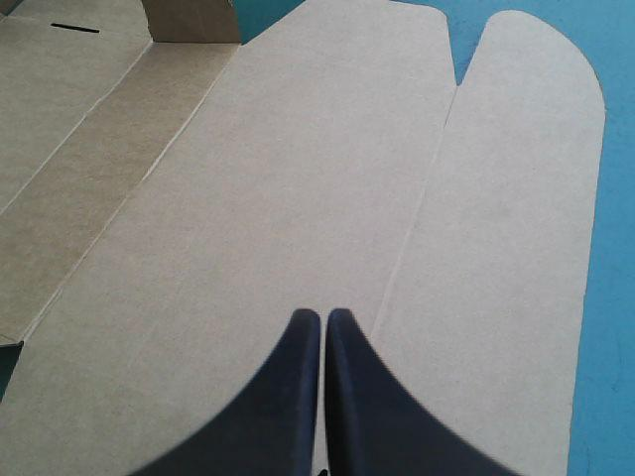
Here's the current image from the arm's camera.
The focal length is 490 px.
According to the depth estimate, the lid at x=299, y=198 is 32.5 centimeters from the camera.
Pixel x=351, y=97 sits 37.7 centimeters from the camera.
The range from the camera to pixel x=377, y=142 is 34.8 centimeters.
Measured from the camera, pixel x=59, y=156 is 37.2 centimeters away.
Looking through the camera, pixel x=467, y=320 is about 26.6 centimeters away.
